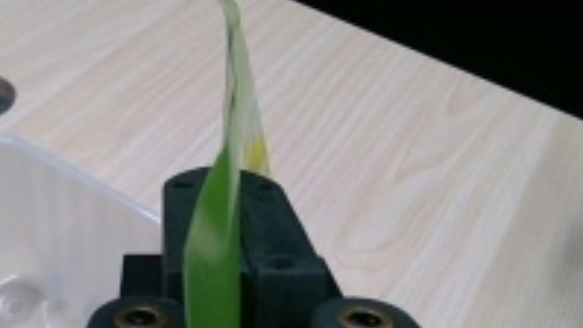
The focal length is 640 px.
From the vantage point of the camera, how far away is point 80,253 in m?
0.279

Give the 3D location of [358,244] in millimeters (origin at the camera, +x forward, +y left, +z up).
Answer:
(377, -37, -47)

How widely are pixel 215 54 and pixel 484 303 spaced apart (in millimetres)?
254

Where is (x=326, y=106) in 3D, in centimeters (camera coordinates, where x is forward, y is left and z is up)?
(46.2, -2.2, 3.9)

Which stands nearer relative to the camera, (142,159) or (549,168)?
(142,159)

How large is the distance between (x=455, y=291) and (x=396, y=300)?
3.6 cm

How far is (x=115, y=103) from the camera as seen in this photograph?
42.3 centimetres

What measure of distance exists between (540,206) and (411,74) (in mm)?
137

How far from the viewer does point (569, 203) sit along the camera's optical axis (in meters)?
0.437

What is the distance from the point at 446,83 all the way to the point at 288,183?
170mm

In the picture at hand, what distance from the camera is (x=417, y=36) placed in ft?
2.835

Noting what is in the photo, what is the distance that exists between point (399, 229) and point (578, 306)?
103 mm

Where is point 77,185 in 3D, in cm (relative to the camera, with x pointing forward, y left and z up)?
(25.2, 8.8, -0.9)

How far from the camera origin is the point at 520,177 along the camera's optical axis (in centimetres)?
44.7

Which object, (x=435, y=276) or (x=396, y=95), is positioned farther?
(x=396, y=95)

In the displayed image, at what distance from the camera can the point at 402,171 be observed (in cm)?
42.9

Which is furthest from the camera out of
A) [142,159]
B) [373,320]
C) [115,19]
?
[115,19]

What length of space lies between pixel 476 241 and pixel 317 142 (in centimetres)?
11.5

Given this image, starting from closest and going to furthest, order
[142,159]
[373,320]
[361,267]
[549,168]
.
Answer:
[373,320], [361,267], [142,159], [549,168]

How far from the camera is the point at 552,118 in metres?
0.499

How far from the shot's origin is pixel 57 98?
1.369ft

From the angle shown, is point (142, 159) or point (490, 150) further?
point (490, 150)

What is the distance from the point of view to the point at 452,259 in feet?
1.259
